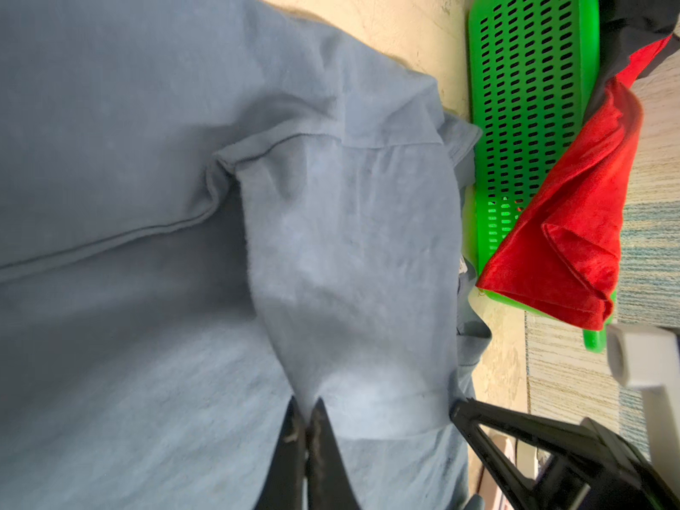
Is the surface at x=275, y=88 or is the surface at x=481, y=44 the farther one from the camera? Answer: the surface at x=481, y=44
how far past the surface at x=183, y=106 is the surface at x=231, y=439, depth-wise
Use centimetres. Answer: roughly 2.1 cm
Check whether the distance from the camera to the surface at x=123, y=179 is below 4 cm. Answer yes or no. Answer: no
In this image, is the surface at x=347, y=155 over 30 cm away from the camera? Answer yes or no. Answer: no
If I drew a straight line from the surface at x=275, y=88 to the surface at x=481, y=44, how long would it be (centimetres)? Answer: roughly 27.0 cm
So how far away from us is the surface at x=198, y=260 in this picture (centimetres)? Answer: roughly 11.0 cm
